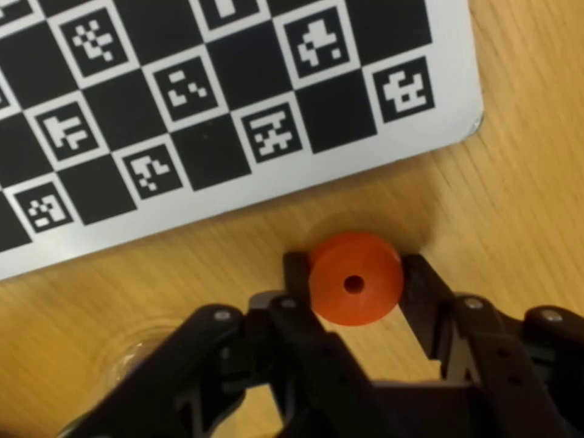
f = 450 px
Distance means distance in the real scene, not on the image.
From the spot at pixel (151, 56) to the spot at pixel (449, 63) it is 8.4 cm.
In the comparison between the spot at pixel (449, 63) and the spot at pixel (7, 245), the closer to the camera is the spot at pixel (449, 63).
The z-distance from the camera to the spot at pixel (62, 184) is 14.2 cm.
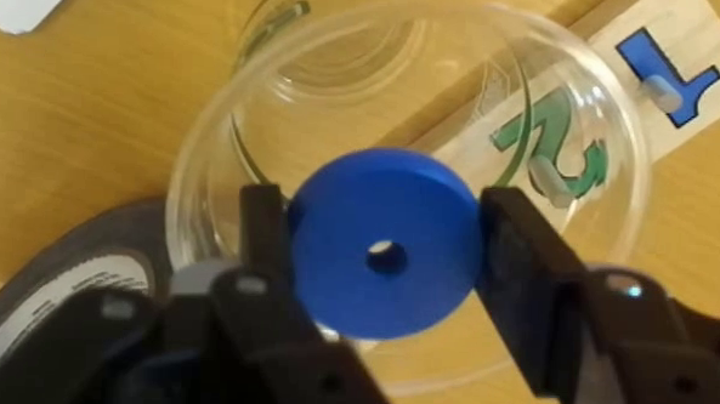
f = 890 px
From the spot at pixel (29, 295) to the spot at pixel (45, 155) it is 4.6 cm.
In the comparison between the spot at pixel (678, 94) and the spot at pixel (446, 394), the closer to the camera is the spot at pixel (678, 94).
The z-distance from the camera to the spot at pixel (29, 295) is 28.4 cm.
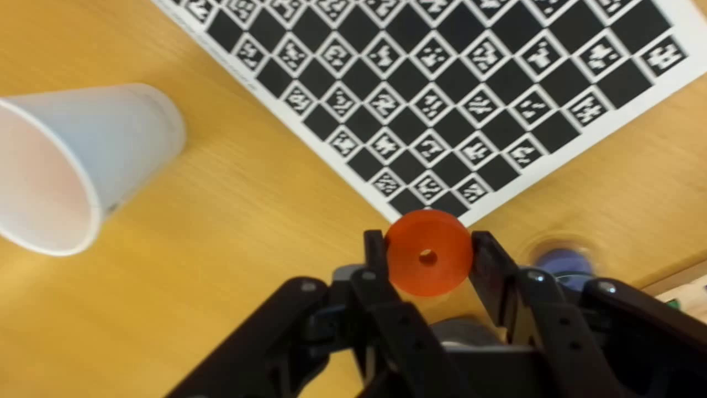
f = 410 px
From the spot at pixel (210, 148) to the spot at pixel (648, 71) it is 27.6 cm.
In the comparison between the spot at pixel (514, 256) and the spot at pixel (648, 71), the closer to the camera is the spot at pixel (648, 71).
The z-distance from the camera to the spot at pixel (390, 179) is 27.5 cm.
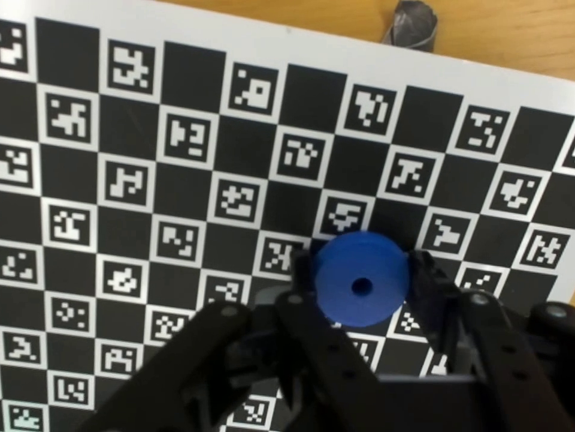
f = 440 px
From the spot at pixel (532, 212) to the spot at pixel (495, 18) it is 7.2 cm.
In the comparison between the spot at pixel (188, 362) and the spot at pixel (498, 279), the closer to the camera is the spot at pixel (188, 362).
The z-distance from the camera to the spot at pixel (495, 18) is 16.0 cm.
